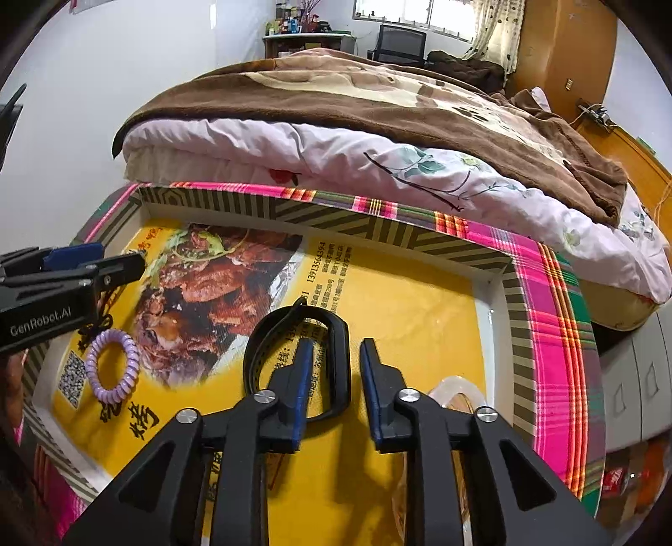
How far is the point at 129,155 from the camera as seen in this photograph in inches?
18.87

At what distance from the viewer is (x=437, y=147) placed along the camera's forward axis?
437 mm

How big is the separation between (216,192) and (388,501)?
23.2 centimetres

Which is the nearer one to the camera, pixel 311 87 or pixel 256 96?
pixel 256 96

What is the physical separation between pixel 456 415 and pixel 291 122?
548mm

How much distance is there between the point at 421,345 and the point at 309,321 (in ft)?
0.227

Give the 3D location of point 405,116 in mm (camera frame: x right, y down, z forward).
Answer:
(171, -401, 515)

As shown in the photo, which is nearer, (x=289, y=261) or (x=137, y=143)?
(x=289, y=261)

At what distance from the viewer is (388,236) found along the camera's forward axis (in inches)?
6.75

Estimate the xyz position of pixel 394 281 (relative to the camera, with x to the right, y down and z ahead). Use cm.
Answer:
(4.1, -0.1, 17.4)

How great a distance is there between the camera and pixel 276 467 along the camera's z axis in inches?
4.04

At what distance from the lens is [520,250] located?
209 mm

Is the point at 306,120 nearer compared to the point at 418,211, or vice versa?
the point at 418,211

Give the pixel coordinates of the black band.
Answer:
(336, 357)

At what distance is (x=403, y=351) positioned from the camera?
0.145 m

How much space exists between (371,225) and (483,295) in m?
0.099

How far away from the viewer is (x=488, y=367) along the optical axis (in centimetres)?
14.0

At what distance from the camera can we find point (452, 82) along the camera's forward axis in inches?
44.86
